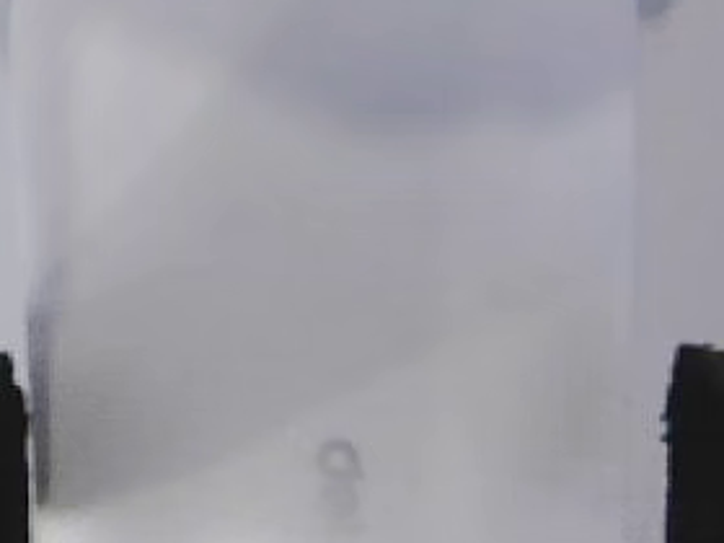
Prompt: From the camera's point of view, is the eraser near (327,192) or the spot at pixel (663,267) farther away?
Response: The spot at pixel (663,267).

Prompt: How far is the spot at pixel (394,404) from me, looking through this camera in inches?
Response: About 5.4 inches.

Prompt: the depth at the spot at pixel (381,159) in inches?
Response: About 5.1 inches.

Prompt: the depth at the spot at pixel (433,179) in inches?
Response: About 5.1 inches.

Prompt: The spot at pixel (415,99) — depth in inches?
Response: About 5.0 inches.

